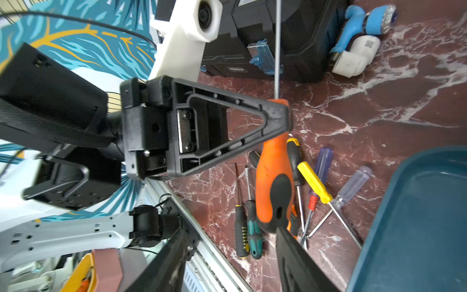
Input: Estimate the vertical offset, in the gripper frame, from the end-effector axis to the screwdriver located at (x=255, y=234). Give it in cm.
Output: Move the gripper 20.4 cm down.
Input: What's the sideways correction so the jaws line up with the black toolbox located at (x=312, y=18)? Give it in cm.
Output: 11.6 cm to the right, approximately.
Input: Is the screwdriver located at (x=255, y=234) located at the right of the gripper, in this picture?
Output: Yep
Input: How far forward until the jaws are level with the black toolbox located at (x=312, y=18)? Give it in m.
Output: 0.221 m from the fingertips.
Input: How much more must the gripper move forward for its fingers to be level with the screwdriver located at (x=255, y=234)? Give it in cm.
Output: Roughly 15.1 cm ahead of the tips.
